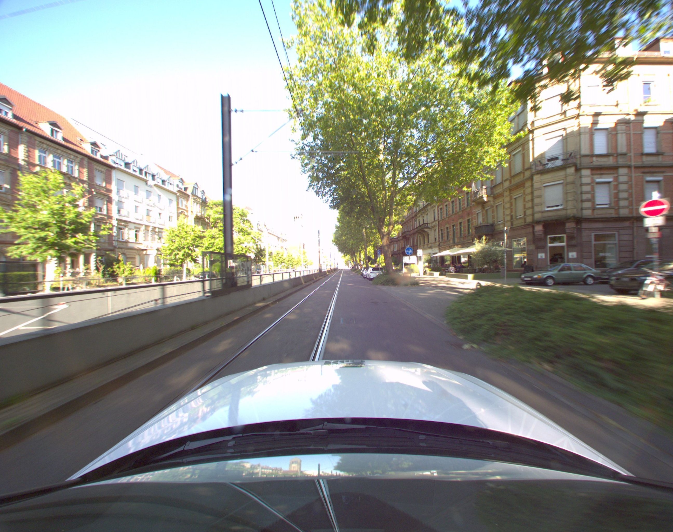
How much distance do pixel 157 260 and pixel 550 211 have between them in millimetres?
48557

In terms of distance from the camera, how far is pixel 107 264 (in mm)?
30845

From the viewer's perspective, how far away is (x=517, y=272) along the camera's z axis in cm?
2030

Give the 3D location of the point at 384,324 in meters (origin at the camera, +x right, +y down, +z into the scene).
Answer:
(1.13, 1.55, 6.54)

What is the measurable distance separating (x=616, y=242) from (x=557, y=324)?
23028 mm

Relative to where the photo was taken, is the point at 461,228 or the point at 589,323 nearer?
the point at 589,323

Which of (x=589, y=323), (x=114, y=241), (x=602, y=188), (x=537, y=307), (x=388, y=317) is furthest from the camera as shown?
(x=114, y=241)

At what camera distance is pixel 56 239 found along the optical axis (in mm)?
16809

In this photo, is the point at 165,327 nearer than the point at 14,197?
Yes

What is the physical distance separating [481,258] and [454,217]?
17458 millimetres

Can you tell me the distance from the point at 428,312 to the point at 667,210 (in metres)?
9.00

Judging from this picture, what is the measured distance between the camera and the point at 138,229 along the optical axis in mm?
37385

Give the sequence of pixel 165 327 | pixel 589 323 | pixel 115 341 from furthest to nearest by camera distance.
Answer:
pixel 165 327 → pixel 115 341 → pixel 589 323

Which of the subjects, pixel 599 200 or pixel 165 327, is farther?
pixel 599 200

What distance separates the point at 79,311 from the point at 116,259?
2734 centimetres

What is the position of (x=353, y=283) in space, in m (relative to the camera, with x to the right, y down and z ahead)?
(1.07, 1.65, 22.24)

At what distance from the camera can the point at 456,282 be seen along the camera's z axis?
57.5 feet

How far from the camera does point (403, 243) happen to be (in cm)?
6876

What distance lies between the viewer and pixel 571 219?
730 inches

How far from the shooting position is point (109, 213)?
32.6 meters

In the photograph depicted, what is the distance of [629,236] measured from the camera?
62.3 feet

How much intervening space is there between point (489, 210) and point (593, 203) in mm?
9396

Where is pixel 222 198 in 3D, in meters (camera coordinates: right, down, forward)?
(-3.78, -2.08, 8.05)
